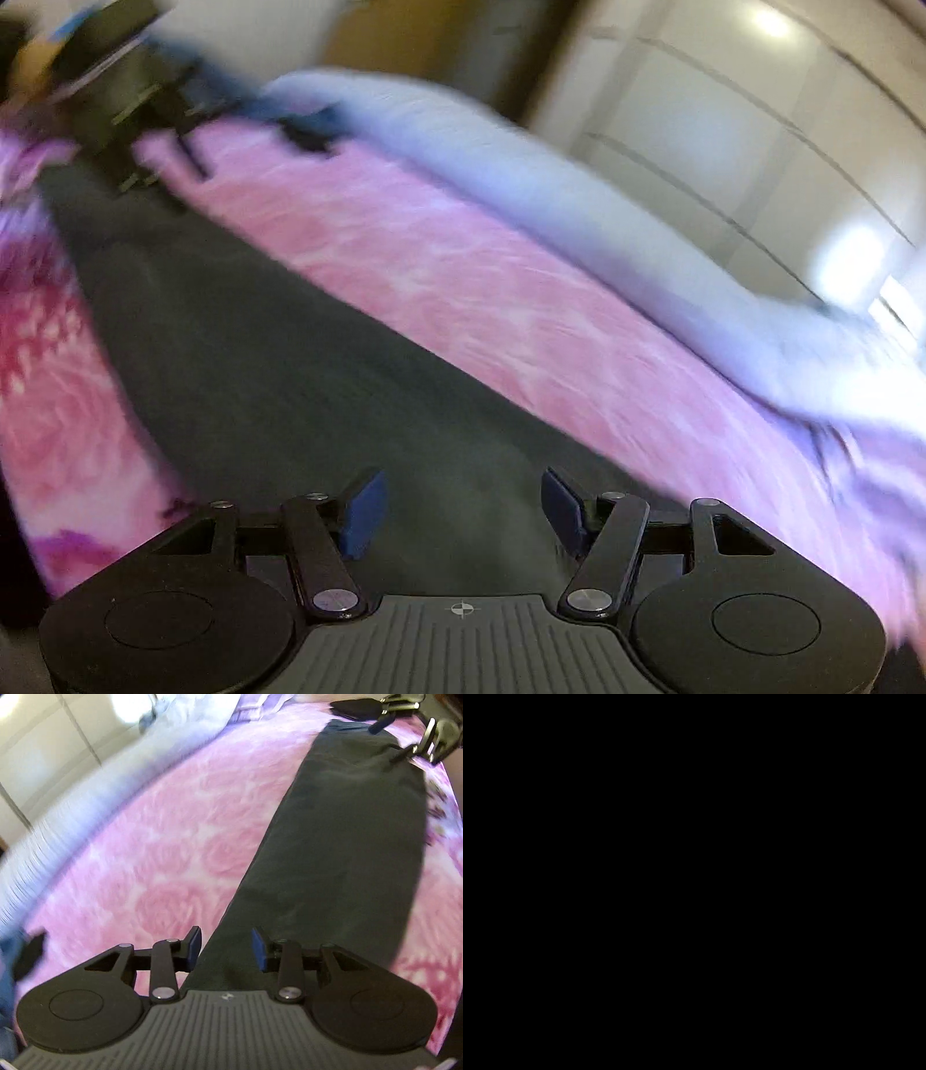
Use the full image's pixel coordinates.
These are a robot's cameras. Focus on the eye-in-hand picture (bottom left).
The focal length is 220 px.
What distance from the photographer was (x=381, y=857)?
18.4 centimetres

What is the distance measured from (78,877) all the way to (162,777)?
15.91 inches

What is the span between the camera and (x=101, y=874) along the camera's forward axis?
1.289 feet

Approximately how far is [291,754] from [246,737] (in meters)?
0.286

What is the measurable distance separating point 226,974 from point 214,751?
66.7cm

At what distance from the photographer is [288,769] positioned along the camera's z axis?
1.255 feet

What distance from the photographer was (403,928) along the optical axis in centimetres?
14.3

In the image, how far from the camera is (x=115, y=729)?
3.720 ft

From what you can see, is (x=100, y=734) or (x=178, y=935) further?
(x=100, y=734)

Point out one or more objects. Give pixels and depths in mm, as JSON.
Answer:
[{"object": "long dark garment", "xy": [341, 844], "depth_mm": 214}, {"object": "pink rose-patterned blanket", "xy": [162, 844], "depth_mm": 365}, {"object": "white striped sheet", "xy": [86, 788], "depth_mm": 510}, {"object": "lilac cloth", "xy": [254, 705], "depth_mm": 672}]

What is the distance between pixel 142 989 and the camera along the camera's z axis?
204 millimetres

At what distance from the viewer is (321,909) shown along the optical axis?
0.187m

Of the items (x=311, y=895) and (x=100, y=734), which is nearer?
(x=311, y=895)

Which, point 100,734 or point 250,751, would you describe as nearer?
point 250,751

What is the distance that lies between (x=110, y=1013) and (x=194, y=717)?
38.34 inches

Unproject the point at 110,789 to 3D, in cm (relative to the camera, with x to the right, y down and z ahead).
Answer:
(-34.8, -27.4, 51.9)

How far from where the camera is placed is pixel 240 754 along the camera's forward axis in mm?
520

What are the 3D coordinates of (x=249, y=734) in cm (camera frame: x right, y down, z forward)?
(7.4, -52.4, 62.0)
